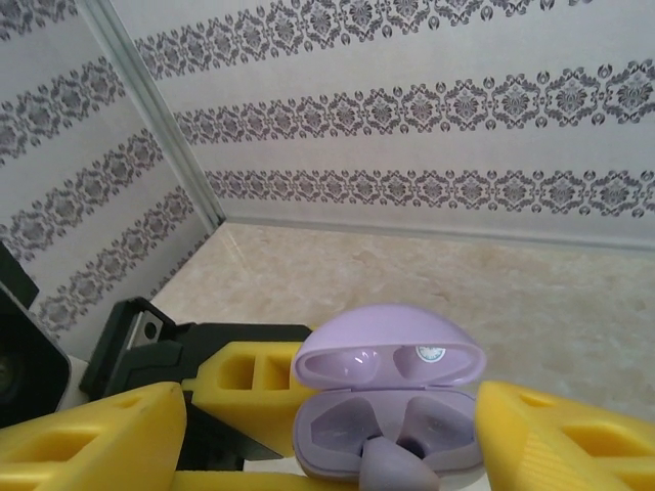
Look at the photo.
Query: Across, is the case lid at pixel (385, 345) bigger than 3.5cm?
Result: No
Query: What's the physical length of the case lid at pixel (385, 345)?
Result: I'd put the case lid at pixel (385, 345) at 4.1cm.
Query: So how far away from us is the case lid at pixel (385, 345) in this picture?
Result: 9.3cm or so.
